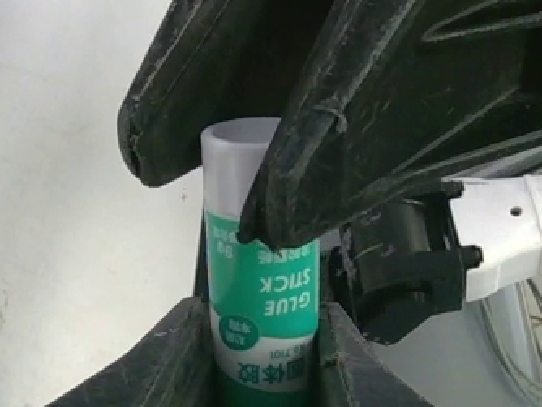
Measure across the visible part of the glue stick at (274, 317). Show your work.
True span ≈ 1.8 cm
Edges: (211, 320), (318, 315)
Span in pixels = √((318 - 211)² + (320 - 315)²) = 107 px
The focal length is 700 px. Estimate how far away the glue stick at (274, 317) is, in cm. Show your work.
Distance = focal length · true span / span in pixels = 700 · 1.8 / 107 = 11.8 cm
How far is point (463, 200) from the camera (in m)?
0.418
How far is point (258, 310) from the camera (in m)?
0.116
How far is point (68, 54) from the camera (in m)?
0.444
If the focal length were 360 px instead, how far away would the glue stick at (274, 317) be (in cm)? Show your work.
Distance = focal length · true span / span in pixels = 360 · 1.8 / 107 = 6.1 cm
